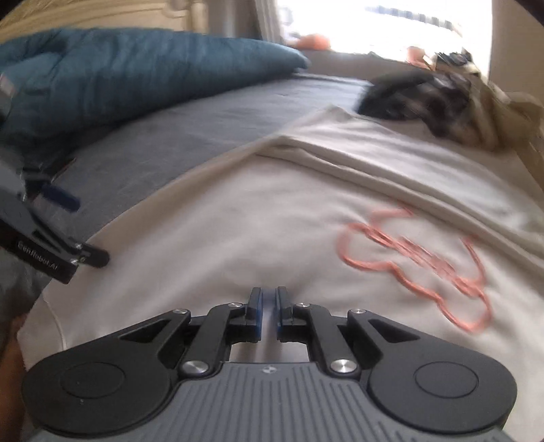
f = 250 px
The distance between the lens and the spot at pixel 248,24 is 1271mm.
Comparing how far the spot at pixel 192,70 and the spot at pixel 184,194 are from the camera, the farther is the spot at pixel 192,70.
Between the spot at pixel 397,103 and the spot at pixel 203,339, the more distant from the lens is the spot at pixel 397,103.
As far as I can tell, the spot at pixel 204,62 is 615mm from the camera.
